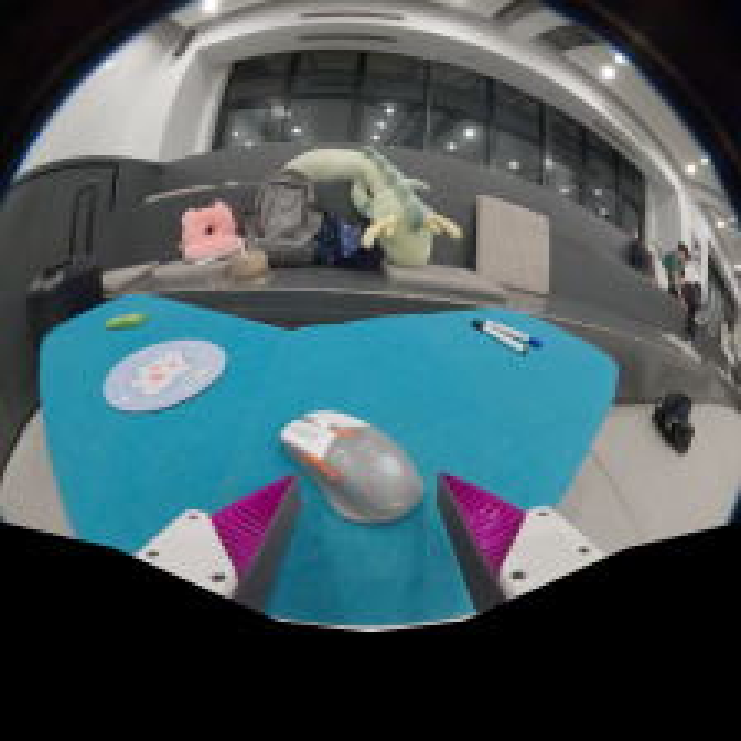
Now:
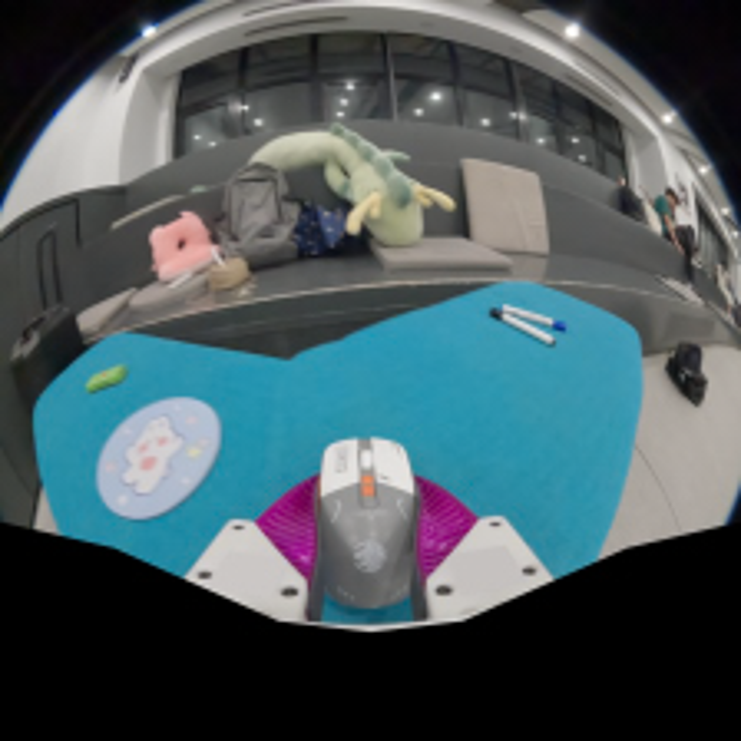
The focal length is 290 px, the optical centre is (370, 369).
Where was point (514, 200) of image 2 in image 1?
[521, 240]
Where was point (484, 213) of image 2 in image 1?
[491, 248]
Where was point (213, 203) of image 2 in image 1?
[246, 198]
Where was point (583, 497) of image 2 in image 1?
[529, 456]
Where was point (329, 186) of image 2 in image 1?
[353, 203]
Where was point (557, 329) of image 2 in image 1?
[532, 344]
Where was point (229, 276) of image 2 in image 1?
[250, 265]
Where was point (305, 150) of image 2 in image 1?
[337, 166]
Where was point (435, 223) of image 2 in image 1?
[443, 252]
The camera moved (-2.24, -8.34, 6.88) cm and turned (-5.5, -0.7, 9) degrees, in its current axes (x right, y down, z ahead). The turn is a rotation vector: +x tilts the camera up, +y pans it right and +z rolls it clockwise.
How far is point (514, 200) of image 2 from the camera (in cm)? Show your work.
Match in image 1: (521, 240)
Lens distortion: too large to triangulate
Depth by eye ≈ 109.7 cm
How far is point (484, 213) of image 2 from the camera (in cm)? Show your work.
Match in image 1: (491, 248)
Lens distortion: too large to triangulate
Depth by eye ≈ 111.4 cm
